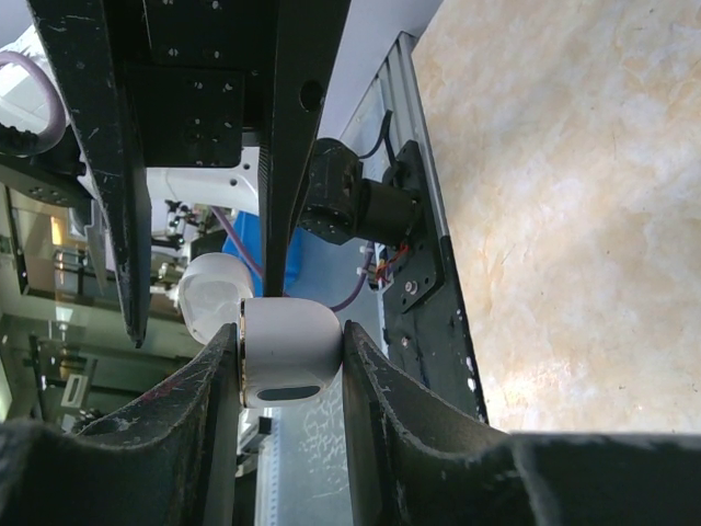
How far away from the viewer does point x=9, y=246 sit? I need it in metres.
3.978 metres
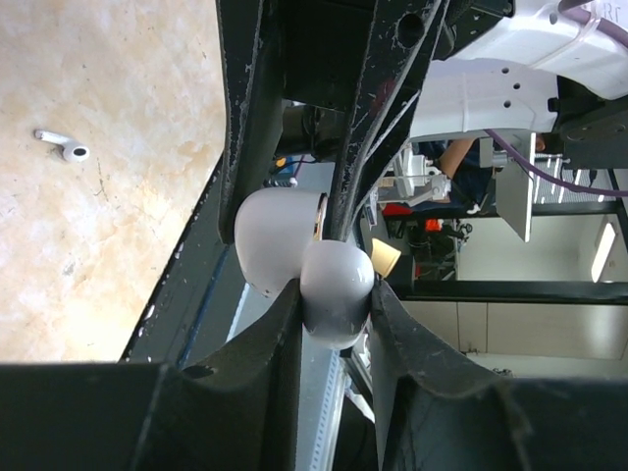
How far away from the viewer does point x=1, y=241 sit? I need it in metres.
0.254 metres
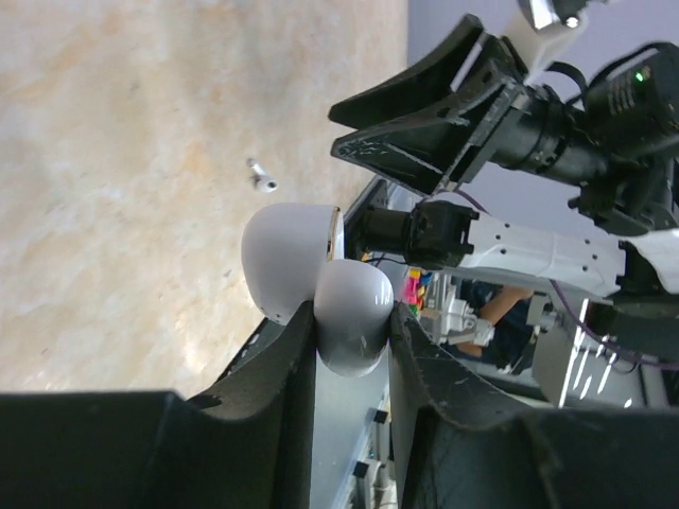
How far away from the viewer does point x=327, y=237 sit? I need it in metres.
0.137 metres
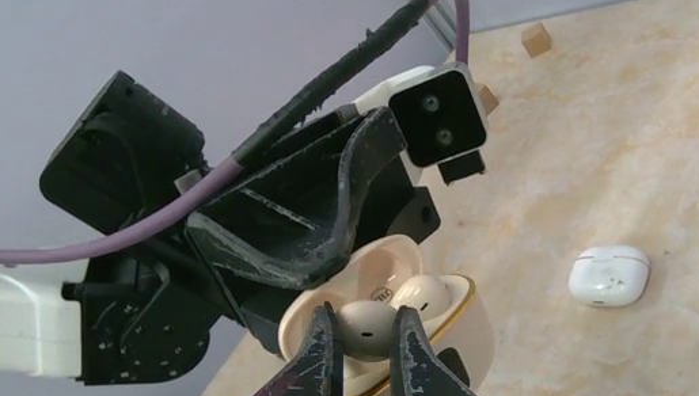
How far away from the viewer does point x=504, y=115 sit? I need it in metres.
0.654 metres
